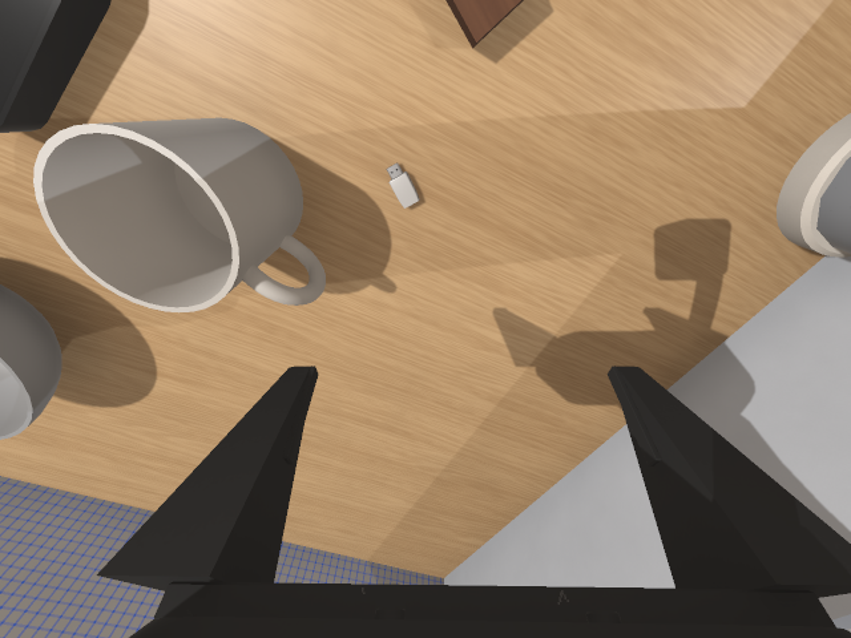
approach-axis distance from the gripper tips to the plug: 13.7 cm
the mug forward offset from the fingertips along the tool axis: 11.9 cm
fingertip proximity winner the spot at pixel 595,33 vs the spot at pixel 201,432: The spot at pixel 595,33
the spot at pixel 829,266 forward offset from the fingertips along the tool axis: 12.2 cm
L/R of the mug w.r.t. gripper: Left
